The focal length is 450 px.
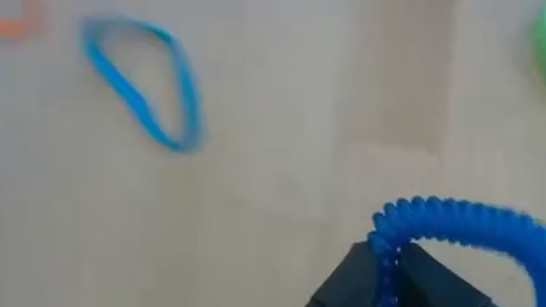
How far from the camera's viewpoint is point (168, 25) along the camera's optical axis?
221 millimetres

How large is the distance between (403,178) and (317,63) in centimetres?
6.4

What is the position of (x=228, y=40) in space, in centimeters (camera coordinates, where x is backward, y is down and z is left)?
(-21.2, -5.0, 1.9)

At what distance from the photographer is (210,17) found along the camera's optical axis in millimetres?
218

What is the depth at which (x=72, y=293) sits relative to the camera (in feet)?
0.620

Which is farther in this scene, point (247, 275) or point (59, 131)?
point (59, 131)

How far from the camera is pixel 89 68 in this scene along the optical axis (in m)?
0.223

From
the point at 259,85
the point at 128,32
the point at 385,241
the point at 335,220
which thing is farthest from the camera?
the point at 128,32

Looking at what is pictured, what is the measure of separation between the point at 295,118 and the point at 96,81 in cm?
9.4

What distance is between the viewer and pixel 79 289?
0.189 m

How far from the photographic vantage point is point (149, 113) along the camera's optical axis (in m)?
0.208

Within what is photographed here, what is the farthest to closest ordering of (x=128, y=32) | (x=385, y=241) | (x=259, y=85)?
(x=128, y=32), (x=259, y=85), (x=385, y=241)

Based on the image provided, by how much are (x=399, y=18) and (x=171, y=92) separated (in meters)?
0.106

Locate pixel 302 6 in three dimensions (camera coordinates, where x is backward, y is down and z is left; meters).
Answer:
(-0.209, -0.067, -0.014)

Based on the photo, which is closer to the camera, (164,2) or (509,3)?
(509,3)

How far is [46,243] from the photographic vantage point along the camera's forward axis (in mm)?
199

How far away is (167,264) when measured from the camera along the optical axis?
0.184 metres

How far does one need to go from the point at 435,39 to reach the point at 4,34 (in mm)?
202

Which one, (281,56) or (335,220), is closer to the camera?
(335,220)

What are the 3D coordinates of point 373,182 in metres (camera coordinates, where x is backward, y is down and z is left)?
(-0.177, 0.012, -0.040)

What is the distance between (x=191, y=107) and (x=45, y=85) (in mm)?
71

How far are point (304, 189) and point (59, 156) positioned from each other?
0.359 feet

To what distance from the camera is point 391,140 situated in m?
0.180
